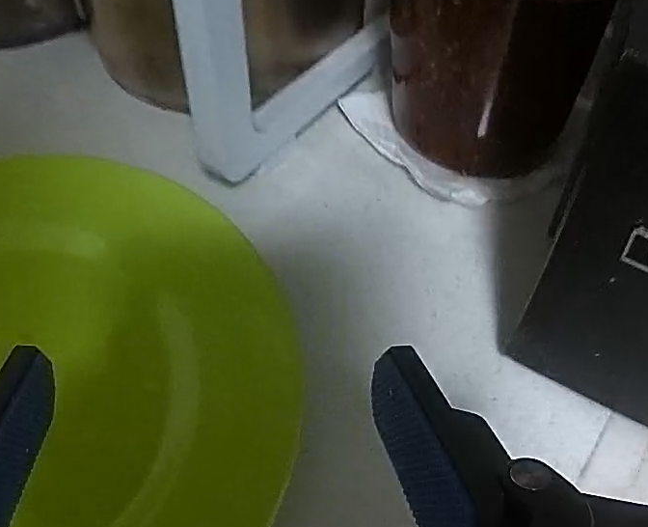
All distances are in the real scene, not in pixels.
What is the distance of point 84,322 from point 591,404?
18.4 cm

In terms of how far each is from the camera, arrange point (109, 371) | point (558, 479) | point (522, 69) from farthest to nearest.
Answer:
point (522, 69) > point (109, 371) > point (558, 479)

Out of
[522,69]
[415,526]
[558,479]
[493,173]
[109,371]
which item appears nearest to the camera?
[558,479]

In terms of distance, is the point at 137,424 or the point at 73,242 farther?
the point at 73,242

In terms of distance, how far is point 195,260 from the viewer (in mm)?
206

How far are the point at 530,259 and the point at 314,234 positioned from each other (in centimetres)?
9.0

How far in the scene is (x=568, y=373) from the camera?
0.191 meters

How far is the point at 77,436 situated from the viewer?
0.175 metres

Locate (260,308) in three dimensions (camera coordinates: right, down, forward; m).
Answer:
(-0.020, 0.014, 0.190)

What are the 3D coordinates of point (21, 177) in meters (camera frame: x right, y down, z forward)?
(-0.127, -0.035, 0.226)

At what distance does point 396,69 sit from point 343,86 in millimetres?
34

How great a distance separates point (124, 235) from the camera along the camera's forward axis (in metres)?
0.218

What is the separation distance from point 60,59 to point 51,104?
50mm

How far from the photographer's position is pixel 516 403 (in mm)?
194

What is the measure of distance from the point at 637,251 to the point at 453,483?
0.102 meters

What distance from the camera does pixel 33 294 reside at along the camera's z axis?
208mm

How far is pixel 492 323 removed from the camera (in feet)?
0.704

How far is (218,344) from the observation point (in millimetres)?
189

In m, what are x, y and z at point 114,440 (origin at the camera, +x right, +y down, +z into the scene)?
(-0.064, 0.058, 0.174)

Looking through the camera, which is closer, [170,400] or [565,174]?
[170,400]

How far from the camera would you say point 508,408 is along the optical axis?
0.633ft

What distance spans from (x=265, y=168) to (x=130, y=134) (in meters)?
0.072

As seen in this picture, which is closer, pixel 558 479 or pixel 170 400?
pixel 558 479
